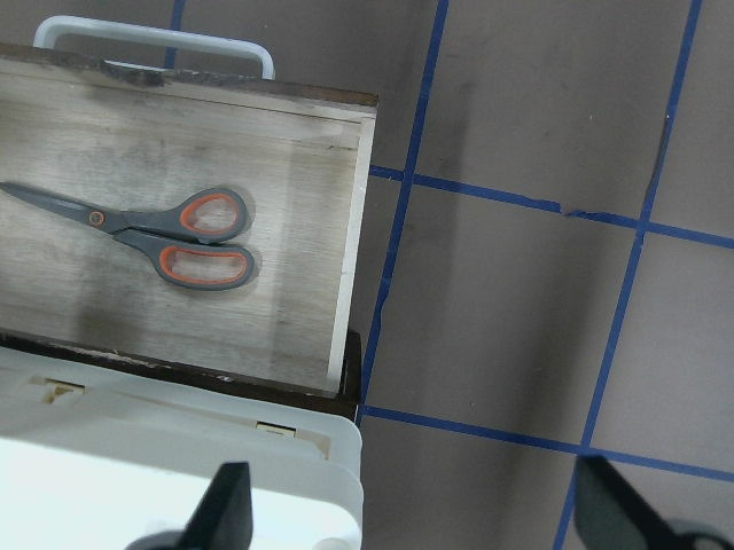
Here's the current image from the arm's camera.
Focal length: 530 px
**Looking at the image, is the scissors situated on the gripper's left or right?
A) left
B) right**
A

**Which direction, up or down in its own view, must the hand go to point right at the scissors?
A) down
B) up**
B

**If the hand keeps moving straight where it points, how far until the fingertips are level with the scissors?
A) 25 cm
B) 42 cm**
A

